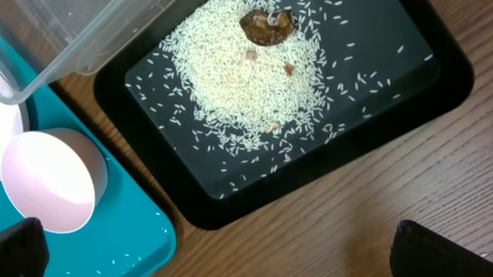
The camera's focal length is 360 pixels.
Q: How long is a straight line from the fingertips to the bowl at pixel <53, 167>? Don't use digits.
A: three hundred seventy-two millimetres
Q: Fingertips to the black tray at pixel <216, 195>: how far? Don't use digits.
A: two hundred ninety-two millimetres
